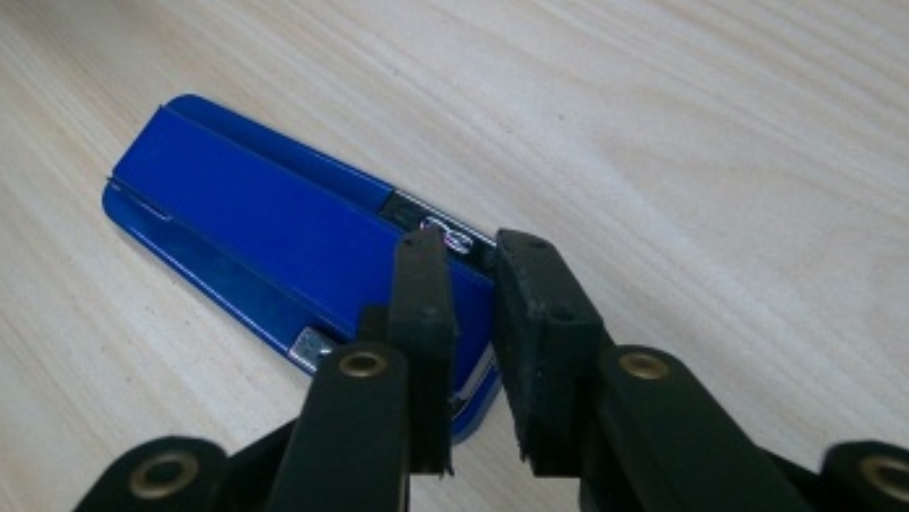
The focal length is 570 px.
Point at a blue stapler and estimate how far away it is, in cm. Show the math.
Location: (275, 225)
Edges: (272, 345), (360, 169)
Size in the image = √((360 − 272)² + (345 − 169)²) = 197 px
Real size ≈ 5.5 cm
Distance = focal length × real size / size in the image = 570 × 5.5 / 197 = 15.9 cm
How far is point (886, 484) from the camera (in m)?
0.055
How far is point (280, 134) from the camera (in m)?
0.177
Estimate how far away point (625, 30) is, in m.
0.178
